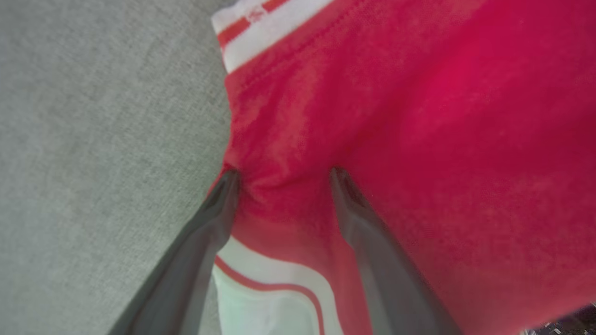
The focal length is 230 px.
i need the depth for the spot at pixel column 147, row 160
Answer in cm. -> About 9 cm
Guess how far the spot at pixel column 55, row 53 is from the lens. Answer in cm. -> About 8 cm
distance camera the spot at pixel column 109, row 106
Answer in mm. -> About 81 mm
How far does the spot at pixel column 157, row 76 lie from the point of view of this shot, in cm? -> About 8 cm
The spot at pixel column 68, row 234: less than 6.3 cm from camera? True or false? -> False
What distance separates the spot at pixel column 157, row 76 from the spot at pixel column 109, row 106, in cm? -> About 2 cm
